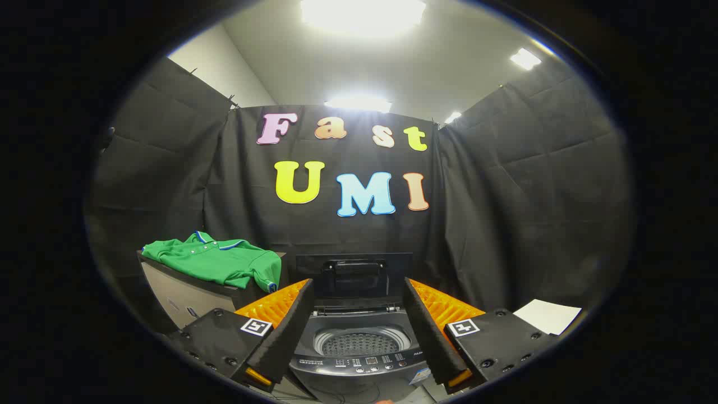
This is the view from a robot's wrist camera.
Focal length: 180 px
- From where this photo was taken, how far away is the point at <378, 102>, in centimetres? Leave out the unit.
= 245.6
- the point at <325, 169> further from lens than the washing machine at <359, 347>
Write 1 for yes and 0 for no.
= 1
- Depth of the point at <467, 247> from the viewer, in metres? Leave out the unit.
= 0.956
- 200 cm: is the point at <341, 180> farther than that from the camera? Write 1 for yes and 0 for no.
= 0
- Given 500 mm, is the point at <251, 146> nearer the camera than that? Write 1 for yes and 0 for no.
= 0
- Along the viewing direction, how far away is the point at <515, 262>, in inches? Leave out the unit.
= 26.3
